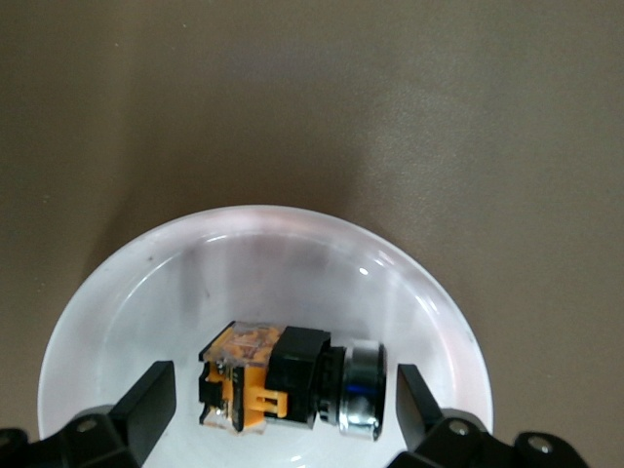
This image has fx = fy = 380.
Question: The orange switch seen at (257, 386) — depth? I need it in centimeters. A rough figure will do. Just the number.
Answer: 13

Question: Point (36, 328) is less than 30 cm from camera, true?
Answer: yes

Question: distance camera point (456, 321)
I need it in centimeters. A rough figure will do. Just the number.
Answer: 15

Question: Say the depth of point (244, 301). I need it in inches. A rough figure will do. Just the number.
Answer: 6

